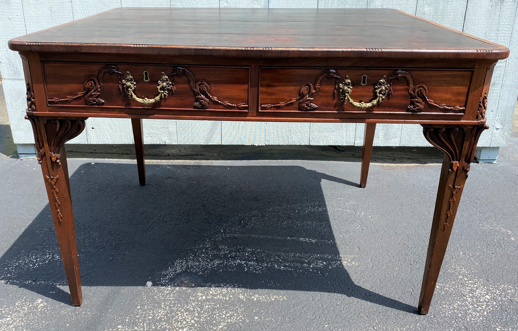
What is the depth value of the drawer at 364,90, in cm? Roughly 161.6 centimetres.
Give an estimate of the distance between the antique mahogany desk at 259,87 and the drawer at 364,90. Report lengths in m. Somewhere around 0.293 metres.
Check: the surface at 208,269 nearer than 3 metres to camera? Yes
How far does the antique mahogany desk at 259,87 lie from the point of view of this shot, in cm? About 162.5 centimetres from the camera.
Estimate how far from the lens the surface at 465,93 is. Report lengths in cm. 159.9 centimetres from the camera.
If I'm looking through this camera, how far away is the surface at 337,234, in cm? It's 228.1 centimetres away.
